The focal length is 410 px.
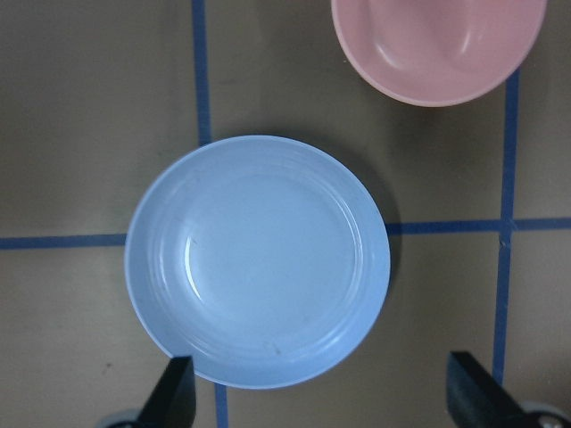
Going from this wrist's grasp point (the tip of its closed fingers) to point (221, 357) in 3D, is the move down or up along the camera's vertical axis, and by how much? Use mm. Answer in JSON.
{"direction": "down", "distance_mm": 61}

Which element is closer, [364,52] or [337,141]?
[364,52]

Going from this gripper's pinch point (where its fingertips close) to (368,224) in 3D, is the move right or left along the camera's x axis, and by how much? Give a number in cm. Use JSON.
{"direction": "right", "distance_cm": 5.0}

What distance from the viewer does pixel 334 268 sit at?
33.6 cm

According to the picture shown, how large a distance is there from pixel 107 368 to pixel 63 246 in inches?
4.38

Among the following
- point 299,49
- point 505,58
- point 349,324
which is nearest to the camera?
point 505,58

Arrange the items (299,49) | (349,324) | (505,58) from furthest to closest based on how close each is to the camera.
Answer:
(349,324), (299,49), (505,58)

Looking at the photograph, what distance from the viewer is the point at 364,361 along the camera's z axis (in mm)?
353

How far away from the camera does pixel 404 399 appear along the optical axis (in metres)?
0.358

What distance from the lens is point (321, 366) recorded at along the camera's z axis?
0.338m

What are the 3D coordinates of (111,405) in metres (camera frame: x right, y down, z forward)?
(-0.156, 0.169, 0.358)

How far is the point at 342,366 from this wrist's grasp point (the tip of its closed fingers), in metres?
0.210

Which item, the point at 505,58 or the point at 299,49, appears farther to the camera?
the point at 299,49

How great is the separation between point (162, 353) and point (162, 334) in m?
0.031

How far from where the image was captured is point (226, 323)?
34.2cm

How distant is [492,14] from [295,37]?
0.456 ft

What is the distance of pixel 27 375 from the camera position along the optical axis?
0.353 meters

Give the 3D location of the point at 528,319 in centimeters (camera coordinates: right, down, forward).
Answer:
(20.1, 9.2, 34.8)

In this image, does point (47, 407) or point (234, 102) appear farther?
point (47, 407)

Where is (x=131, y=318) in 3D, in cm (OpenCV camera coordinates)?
(-13.4, 9.1, 34.7)

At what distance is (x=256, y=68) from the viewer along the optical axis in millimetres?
317

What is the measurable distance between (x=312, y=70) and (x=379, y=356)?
9.53 inches

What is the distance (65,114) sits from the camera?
32.1 centimetres

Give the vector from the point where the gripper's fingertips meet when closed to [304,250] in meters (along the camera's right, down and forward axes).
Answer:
(0.000, -0.028, 0.175)

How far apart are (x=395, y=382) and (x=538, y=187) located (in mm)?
201

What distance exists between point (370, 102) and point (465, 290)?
0.173m

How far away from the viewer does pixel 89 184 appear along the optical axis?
0.329 m
